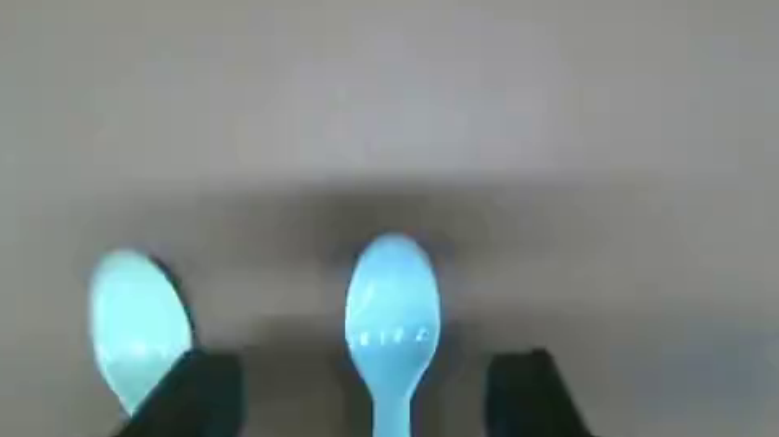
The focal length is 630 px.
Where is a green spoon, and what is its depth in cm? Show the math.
Pixel: (133, 320)
Edge pixels: (93, 344), (188, 308)
Apparent size = sqrt((188 - 93)**2 + (344 - 308)**2) = 102 px
Real size ~ 3.5 cm
Distance from the camera = focal length * real size / apparent size = 630 * 3.5 / 102 = 21.6 cm
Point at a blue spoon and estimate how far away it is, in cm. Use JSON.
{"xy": [389, 332], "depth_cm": 20.6}
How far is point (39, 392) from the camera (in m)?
0.217
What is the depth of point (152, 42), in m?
0.218
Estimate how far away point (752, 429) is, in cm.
22.1
